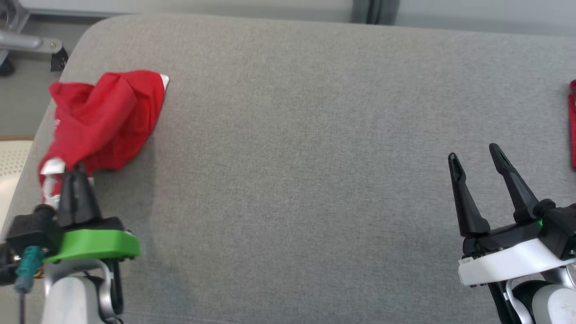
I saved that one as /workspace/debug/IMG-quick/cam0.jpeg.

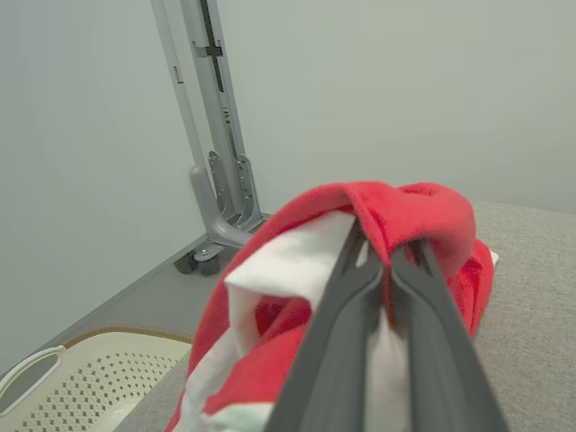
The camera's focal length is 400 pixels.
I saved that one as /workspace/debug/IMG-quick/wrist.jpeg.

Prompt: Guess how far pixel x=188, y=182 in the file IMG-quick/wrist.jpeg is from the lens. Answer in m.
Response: 0.952

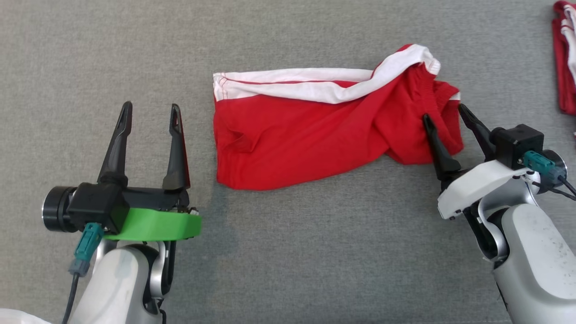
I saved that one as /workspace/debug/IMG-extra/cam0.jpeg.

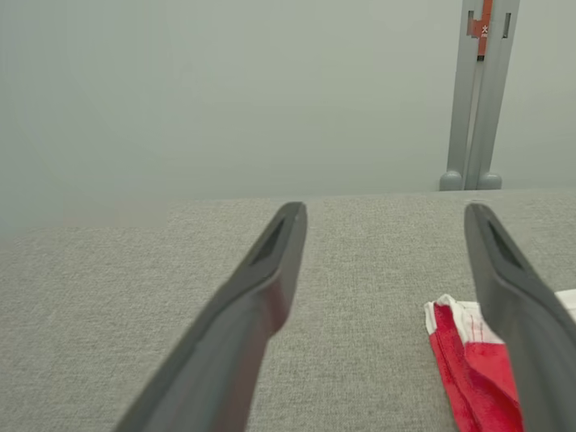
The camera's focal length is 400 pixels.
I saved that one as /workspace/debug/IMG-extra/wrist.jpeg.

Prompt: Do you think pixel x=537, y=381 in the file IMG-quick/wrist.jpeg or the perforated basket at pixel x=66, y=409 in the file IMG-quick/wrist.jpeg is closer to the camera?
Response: pixel x=537, y=381 in the file IMG-quick/wrist.jpeg

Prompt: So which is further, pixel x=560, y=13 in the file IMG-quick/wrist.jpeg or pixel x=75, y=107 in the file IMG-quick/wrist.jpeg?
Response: pixel x=75, y=107 in the file IMG-quick/wrist.jpeg

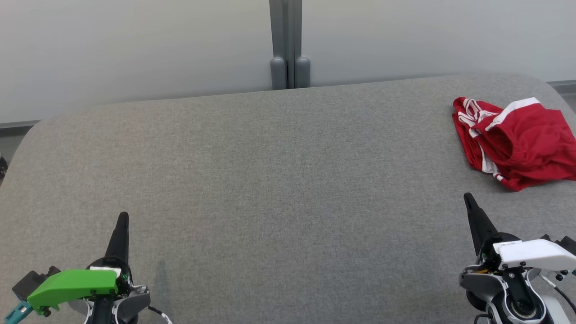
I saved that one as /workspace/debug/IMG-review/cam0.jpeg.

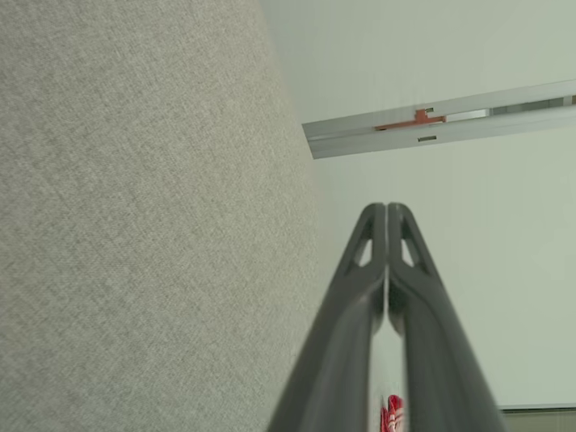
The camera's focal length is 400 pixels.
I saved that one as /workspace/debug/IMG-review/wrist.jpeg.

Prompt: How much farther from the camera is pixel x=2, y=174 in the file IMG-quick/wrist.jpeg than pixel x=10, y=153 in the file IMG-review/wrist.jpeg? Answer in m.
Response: 0.515

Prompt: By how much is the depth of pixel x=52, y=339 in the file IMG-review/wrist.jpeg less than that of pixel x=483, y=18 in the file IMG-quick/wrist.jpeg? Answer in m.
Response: 0.408

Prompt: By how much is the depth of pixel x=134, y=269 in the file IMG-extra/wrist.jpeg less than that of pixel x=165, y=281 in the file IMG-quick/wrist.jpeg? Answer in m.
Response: 0.695

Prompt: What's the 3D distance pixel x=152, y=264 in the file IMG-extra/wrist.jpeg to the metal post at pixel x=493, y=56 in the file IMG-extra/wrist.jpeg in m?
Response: 0.534

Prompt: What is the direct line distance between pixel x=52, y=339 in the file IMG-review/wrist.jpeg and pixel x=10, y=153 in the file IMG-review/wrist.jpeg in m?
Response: 0.070

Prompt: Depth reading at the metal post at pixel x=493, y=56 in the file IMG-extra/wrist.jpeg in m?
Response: 0.535

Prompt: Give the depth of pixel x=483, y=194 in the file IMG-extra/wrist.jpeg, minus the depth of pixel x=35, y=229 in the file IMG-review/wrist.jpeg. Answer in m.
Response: 0.190

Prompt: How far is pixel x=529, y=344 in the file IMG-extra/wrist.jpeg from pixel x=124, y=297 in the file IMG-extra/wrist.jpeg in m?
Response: 0.273

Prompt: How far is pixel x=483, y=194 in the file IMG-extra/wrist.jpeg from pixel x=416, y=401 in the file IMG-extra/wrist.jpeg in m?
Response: 0.239

